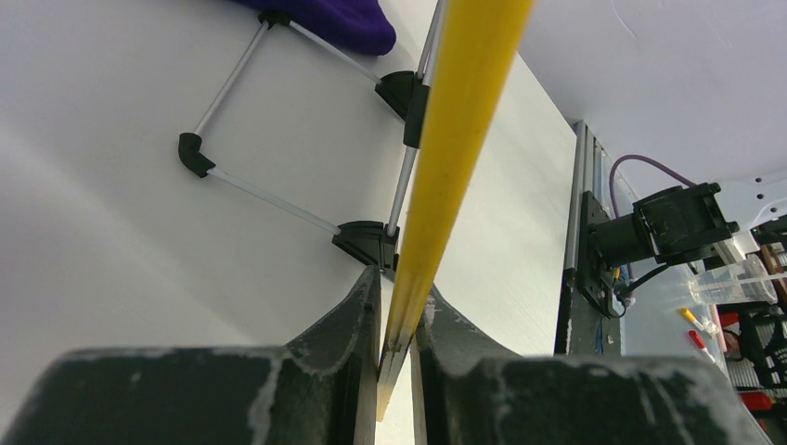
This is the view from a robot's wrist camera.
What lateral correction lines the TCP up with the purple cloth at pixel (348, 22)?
1.5 inches left

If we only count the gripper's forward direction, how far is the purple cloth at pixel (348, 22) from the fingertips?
10.2 inches

